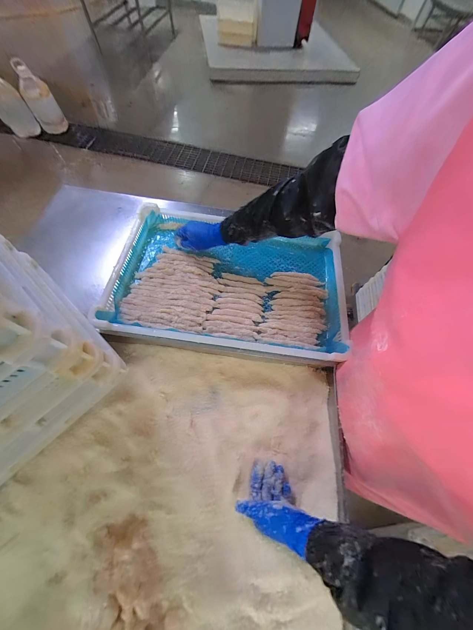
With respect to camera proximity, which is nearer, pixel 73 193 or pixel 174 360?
pixel 174 360

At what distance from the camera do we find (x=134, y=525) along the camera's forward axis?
0.385m

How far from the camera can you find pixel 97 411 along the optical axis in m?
0.447

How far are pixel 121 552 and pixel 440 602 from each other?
44.8 centimetres

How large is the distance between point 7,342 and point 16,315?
0.034 meters

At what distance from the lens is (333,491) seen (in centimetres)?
39.7

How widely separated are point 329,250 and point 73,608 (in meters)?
0.908

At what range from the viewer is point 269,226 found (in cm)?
41.8

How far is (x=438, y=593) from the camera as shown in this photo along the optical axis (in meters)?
0.215

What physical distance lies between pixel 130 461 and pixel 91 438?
0.094 m

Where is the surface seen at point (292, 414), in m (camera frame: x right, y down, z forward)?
(0.129, 0.230, 0.485)

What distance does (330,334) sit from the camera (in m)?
0.512

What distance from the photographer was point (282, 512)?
353 mm

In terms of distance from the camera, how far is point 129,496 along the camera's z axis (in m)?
0.403

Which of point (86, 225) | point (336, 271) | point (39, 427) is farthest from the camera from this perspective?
point (86, 225)

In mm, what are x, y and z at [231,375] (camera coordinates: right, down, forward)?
(-14, 154, 531)

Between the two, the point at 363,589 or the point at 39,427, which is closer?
the point at 363,589

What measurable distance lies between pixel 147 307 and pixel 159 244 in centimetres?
21.7

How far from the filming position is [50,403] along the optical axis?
1.046 feet

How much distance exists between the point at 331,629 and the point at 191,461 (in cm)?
32.8

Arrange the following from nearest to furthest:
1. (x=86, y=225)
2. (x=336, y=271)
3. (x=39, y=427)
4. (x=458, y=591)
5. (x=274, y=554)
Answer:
(x=458, y=591) < (x=39, y=427) < (x=274, y=554) < (x=336, y=271) < (x=86, y=225)

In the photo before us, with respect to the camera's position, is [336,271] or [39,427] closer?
[39,427]

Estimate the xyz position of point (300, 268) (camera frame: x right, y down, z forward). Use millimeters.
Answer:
(188, -138, 619)
